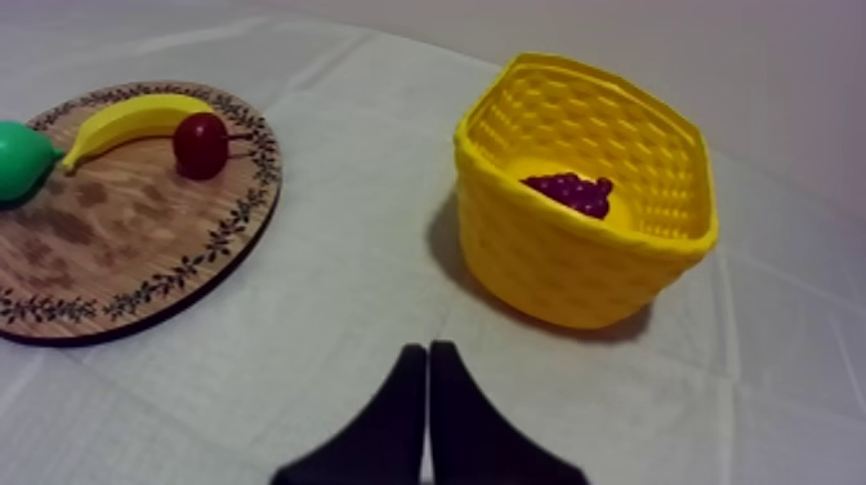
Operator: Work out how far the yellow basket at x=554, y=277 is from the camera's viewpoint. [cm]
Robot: Looks like 29.5cm.
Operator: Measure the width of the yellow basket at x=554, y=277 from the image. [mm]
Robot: I'd say 167mm.
